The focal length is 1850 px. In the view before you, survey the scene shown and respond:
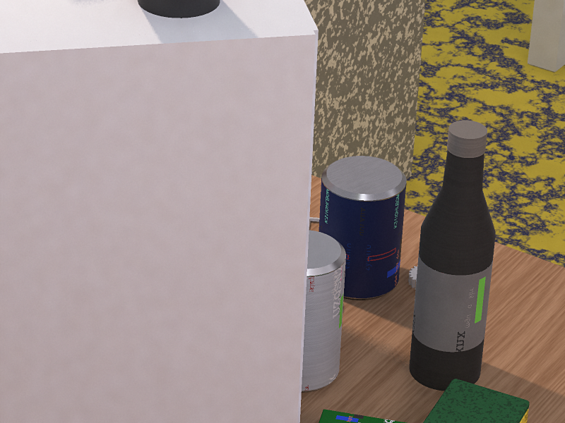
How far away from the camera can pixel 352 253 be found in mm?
1611

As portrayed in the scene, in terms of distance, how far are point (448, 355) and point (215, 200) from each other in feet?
1.19

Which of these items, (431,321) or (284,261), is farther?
(431,321)

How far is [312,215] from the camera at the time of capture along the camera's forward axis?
1761 millimetres

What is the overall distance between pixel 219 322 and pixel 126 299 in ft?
0.23

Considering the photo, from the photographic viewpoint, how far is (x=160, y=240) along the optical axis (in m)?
1.23

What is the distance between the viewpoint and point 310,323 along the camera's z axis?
4.862 feet

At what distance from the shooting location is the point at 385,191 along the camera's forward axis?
1588 millimetres

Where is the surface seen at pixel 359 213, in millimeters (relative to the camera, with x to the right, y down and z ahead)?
(66, 2, 1589)

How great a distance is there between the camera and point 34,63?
114.5cm

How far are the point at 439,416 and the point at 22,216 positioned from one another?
41.1cm

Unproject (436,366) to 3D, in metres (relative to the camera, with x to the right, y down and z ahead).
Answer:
(0.126, 0.127, 1.520)

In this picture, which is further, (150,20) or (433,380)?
(433,380)

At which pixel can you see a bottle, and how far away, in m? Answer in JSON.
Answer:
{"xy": [454, 268], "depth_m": 1.467}

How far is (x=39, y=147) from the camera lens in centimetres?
117.6

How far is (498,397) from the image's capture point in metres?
1.47

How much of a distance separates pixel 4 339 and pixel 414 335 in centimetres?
40.8

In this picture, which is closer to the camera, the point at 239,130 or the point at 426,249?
the point at 239,130
